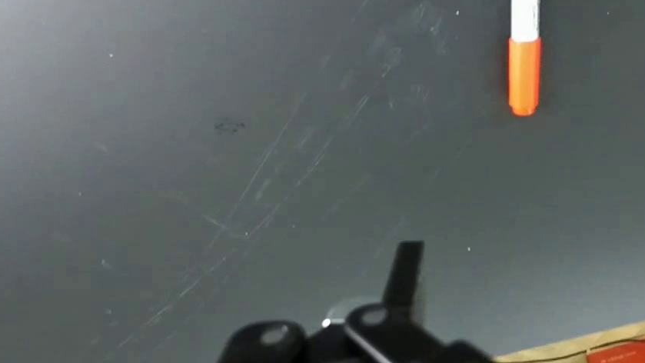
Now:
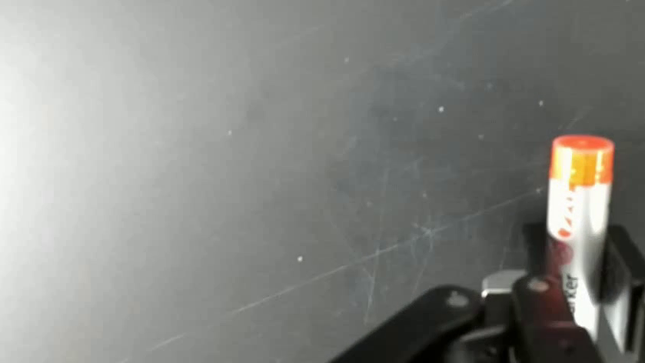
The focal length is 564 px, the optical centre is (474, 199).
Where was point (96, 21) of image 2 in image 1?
out of view
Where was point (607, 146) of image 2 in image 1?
out of view
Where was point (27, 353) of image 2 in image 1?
out of view
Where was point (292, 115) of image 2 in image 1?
out of view
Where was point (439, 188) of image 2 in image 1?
out of view
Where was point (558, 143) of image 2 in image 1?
out of view
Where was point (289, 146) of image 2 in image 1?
out of view
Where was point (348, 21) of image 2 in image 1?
out of view
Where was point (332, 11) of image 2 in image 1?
out of view
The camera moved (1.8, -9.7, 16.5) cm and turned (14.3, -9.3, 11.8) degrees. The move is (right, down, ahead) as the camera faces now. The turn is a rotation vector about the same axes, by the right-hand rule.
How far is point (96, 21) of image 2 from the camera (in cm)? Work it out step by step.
Match in image 1: out of view, so can't triangulate
Depth ≈ 15.5 cm
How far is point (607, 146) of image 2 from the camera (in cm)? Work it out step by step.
Match in image 1: out of view, so can't triangulate
Depth ≈ 15.4 cm
